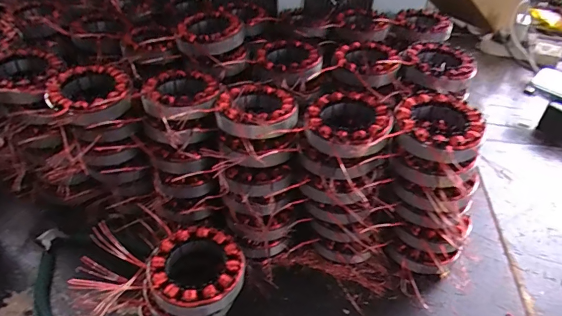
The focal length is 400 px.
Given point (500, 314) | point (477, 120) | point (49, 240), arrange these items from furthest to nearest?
point (49, 240)
point (500, 314)
point (477, 120)

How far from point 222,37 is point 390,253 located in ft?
1.09

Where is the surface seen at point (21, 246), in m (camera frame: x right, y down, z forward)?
(-0.334, 0.114, 0.510)

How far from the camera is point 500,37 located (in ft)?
3.03

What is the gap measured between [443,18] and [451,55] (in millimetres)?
150

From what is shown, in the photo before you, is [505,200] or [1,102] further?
[505,200]

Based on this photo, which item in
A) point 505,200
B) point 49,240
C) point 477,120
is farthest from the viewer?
point 505,200

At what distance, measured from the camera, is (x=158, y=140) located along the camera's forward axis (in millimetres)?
445

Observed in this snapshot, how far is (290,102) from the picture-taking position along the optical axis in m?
0.43

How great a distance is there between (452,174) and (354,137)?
0.311 feet

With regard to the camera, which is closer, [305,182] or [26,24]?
[305,182]

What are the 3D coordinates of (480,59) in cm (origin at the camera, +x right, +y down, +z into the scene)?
(47.7, -23.6, 94.7)

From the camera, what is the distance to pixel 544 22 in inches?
42.73

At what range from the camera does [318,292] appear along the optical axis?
45.5 cm

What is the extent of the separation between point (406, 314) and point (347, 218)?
12.4cm

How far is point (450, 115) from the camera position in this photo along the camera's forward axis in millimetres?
419

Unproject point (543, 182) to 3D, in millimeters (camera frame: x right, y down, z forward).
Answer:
(402, 38, 607)

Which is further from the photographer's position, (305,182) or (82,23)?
(82,23)

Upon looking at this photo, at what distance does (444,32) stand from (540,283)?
37.2cm

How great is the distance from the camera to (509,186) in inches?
23.50

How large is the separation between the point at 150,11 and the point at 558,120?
71.3 centimetres

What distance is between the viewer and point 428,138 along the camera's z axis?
1.223 feet

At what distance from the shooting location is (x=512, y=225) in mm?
537
